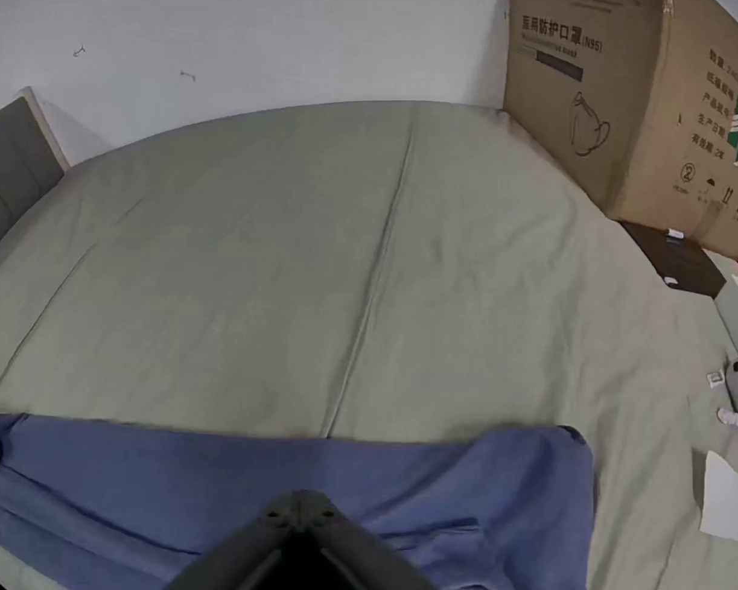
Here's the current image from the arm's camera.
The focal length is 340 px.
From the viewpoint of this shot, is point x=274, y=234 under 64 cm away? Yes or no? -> yes
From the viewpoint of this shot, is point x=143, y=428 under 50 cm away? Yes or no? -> yes
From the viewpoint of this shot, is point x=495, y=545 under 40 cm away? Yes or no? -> yes
